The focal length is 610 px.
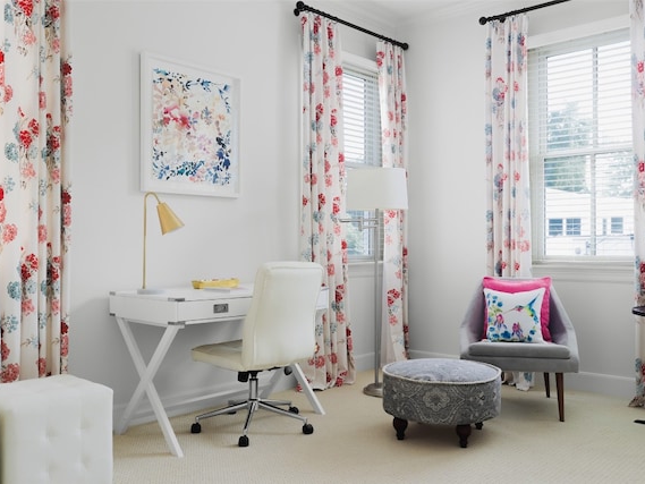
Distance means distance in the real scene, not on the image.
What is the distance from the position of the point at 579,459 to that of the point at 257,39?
321 centimetres

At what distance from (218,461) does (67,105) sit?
191 cm

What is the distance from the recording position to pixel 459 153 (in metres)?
4.93

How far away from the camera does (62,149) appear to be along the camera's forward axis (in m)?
3.14

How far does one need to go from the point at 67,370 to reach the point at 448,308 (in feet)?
9.77

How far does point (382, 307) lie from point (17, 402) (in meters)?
3.20

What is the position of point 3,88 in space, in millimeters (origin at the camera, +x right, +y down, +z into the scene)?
(-1476, -710, 2879)

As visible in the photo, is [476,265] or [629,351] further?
[476,265]

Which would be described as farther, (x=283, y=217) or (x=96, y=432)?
(x=283, y=217)

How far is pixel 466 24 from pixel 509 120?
0.97 meters

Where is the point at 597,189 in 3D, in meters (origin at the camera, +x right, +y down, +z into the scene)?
(1.95, -0.37, 4.29)

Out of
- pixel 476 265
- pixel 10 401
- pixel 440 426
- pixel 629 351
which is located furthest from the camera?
pixel 476 265

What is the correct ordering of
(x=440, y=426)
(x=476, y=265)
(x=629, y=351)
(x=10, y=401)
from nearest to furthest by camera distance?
(x=10, y=401), (x=440, y=426), (x=629, y=351), (x=476, y=265)

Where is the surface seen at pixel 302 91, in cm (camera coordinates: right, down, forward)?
(-15, -108, 439)

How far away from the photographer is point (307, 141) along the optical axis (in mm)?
4372

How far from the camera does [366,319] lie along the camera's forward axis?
506 cm

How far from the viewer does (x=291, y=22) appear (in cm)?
440

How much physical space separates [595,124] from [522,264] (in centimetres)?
112

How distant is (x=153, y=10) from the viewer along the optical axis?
11.8 ft

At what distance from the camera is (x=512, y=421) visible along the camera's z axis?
354cm

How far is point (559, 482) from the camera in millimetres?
2608

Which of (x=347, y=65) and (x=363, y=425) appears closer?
(x=363, y=425)

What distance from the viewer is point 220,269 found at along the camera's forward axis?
12.9 ft
